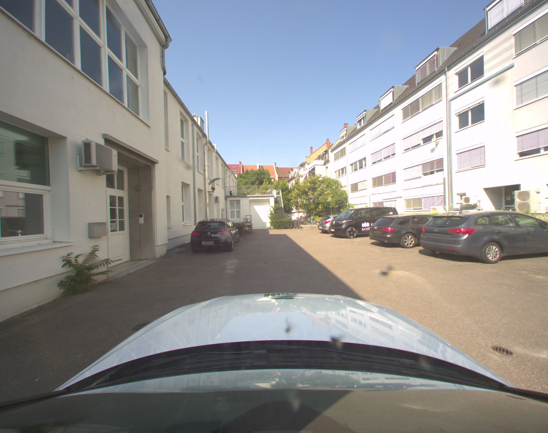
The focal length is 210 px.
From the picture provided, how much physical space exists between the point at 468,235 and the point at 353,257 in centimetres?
322

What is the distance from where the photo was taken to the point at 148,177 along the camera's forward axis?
7.28 meters

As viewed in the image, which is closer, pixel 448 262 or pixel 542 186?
pixel 448 262

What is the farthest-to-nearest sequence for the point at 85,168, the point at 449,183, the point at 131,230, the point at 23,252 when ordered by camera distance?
1. the point at 449,183
2. the point at 131,230
3. the point at 85,168
4. the point at 23,252

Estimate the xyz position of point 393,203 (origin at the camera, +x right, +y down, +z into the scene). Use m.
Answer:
(12.79, -1.33, 22.67)

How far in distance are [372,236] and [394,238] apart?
1.07 m

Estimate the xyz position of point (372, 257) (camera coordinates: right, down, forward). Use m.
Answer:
(3.27, 1.44, 7.11)

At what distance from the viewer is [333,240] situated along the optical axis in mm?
11961

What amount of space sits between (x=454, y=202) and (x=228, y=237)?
57.9ft

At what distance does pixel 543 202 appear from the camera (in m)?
11.1

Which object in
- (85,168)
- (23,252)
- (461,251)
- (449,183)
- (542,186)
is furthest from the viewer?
(449,183)

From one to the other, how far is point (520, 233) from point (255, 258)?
26.9ft

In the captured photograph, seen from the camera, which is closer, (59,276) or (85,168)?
(59,276)

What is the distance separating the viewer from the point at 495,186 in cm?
1354

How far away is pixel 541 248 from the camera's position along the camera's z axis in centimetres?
601

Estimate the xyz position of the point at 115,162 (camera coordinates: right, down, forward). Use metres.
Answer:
(-3.85, -1.24, 4.85)

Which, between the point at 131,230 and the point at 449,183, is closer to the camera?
the point at 131,230

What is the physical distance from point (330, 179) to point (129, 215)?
2884 cm

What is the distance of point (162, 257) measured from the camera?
7.67m

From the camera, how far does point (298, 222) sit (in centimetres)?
2315

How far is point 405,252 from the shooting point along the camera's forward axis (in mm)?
7803

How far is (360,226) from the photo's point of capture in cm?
1283

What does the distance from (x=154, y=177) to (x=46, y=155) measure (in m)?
3.26
